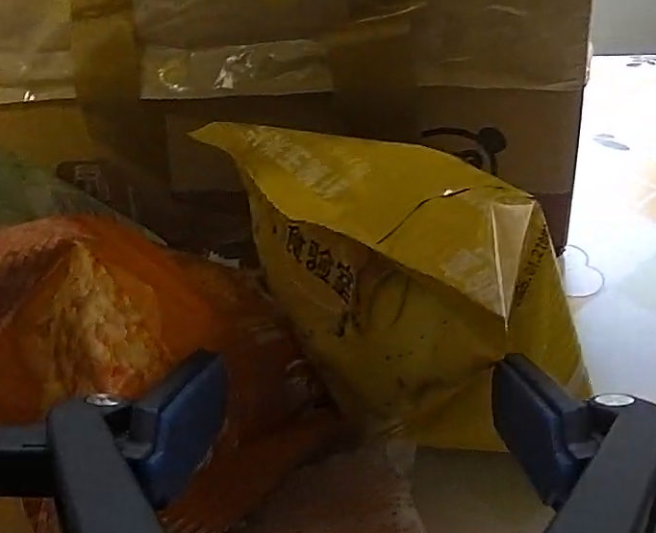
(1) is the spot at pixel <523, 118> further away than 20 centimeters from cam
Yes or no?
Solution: yes
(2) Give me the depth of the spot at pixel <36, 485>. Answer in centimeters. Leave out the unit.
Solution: 8.6
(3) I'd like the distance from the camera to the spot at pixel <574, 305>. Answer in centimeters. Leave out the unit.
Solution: 28.1
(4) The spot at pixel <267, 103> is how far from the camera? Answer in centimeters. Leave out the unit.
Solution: 27.0
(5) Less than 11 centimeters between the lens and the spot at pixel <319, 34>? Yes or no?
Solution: no
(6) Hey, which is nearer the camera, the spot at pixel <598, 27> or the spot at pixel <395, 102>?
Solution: spot at pixel <395, 102>
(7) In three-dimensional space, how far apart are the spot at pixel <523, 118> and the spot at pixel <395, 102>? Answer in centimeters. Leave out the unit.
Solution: 5.0
